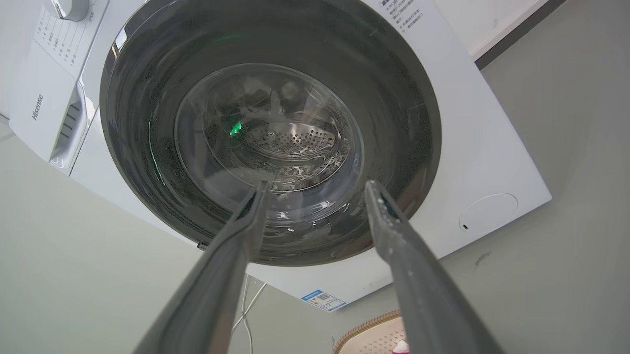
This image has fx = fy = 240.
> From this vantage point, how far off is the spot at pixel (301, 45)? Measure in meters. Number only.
0.276
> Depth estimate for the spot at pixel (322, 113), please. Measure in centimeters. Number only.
37.5
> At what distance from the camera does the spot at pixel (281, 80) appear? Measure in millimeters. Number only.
333
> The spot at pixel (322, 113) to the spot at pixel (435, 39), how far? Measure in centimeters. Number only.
17.7
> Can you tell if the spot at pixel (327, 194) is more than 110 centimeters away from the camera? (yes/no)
No
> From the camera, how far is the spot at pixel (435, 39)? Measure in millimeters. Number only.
296
